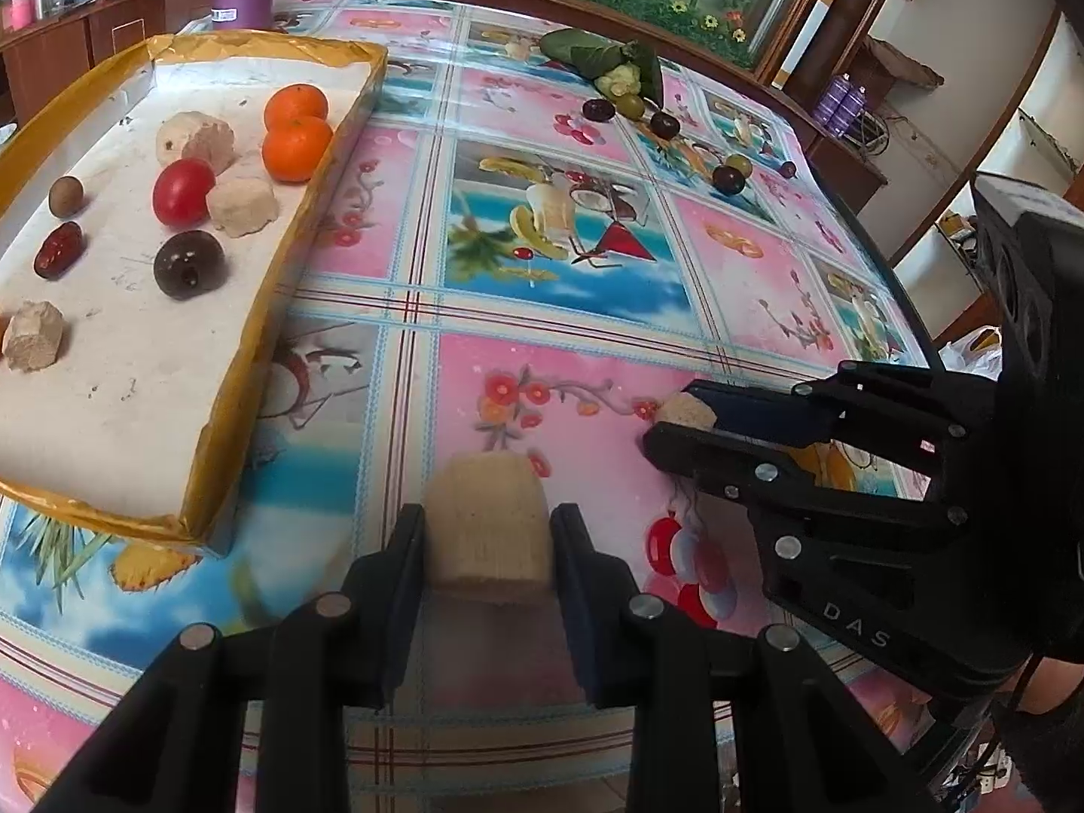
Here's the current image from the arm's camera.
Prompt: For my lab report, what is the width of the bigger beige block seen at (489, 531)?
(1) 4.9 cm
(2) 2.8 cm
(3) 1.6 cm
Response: (2)

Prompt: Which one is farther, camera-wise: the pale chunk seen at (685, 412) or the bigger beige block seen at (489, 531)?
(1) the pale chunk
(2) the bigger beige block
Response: (1)

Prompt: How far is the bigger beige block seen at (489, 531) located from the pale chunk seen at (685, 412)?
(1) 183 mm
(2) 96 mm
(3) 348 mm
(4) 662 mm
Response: (2)

